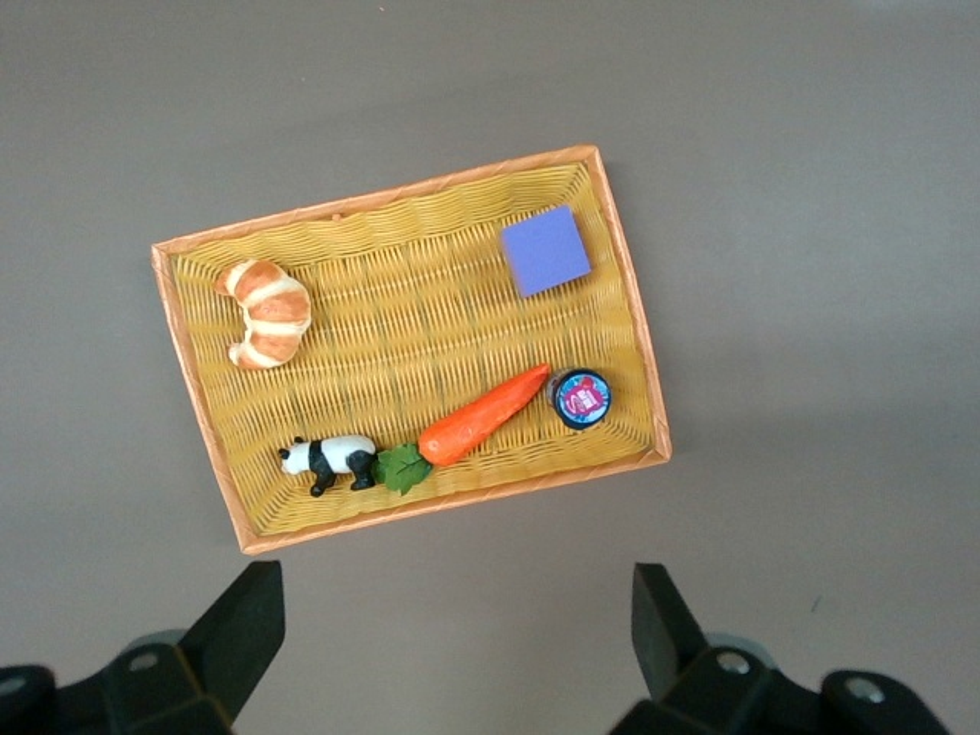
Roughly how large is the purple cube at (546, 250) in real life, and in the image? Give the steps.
Actual size ≈ 6.2 cm
Edge pixels: (510, 264), (578, 238)
Size in pixels = √((578 − 510)² + (264 − 238)²) = 73 px
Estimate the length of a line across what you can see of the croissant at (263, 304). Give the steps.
Actual size ≈ 9.5 cm
Edge pixels: (255, 260), (276, 365)
Size in pixels = √((276 − 255)² + (365 − 260)²) = 107 px
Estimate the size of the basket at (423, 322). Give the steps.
Actual size ≈ 39.5 cm
Edge pixels: (193, 402), (639, 299)
Size in pixels = √((639 − 193)² + (402 − 299)²) = 458 px
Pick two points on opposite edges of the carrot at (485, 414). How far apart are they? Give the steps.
Actual size ≈ 13.8 cm
Edge pixels: (424, 456), (549, 372)
Size in pixels = √((549 − 424)² + (456 − 372)²) = 151 px
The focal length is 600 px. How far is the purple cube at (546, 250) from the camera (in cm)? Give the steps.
Depth = focal length × actual size / size in pixels = 600 × 6.2 / 73 = 51.0 cm
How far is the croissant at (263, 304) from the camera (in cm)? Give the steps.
Depth = focal length × actual size / size in pixels = 600 × 9.5 / 107 = 53.3 cm
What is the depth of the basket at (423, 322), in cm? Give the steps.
Depth = focal length × actual size / size in pixels = 600 × 39.5 / 458 = 51.7 cm
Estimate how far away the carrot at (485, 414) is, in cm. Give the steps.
Depth = focal length × actual size / size in pixels = 600 × 13.8 / 151 = 54.8 cm
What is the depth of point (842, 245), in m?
0.572
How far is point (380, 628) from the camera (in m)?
0.598
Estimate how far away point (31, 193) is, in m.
0.561
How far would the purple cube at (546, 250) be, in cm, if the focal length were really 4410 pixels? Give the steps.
Depth = focal length × actual size / size in pixels = 4410 × 6.2 / 73 = 374.5 cm
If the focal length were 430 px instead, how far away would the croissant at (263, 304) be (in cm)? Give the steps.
Depth = focal length × actual size / size in pixels = 430 × 9.5 / 107 = 38.2 cm
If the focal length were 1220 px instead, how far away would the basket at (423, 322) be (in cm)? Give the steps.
Depth = focal length × actual size / size in pixels = 1220 × 39.5 / 458 = 105.2 cm
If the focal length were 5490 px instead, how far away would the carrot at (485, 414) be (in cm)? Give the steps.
Depth = focal length × actual size / size in pixels = 5490 × 13.8 / 151 = 501.7 cm
